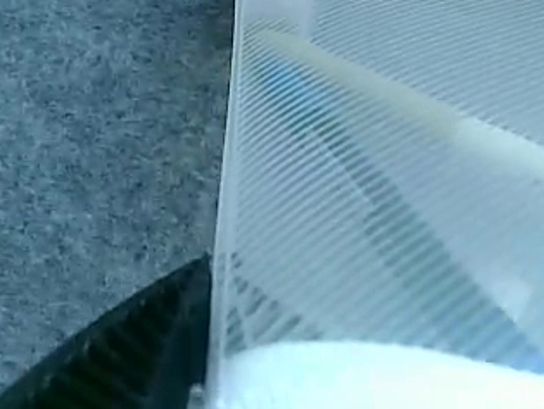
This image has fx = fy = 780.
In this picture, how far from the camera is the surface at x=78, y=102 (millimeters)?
~250 mm
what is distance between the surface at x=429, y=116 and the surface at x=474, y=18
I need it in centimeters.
~4.0 cm
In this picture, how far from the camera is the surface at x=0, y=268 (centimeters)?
~24.4 cm
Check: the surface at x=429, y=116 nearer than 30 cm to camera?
yes
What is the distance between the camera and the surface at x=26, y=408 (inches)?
~3.8 in
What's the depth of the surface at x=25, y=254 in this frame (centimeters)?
~24.5 cm
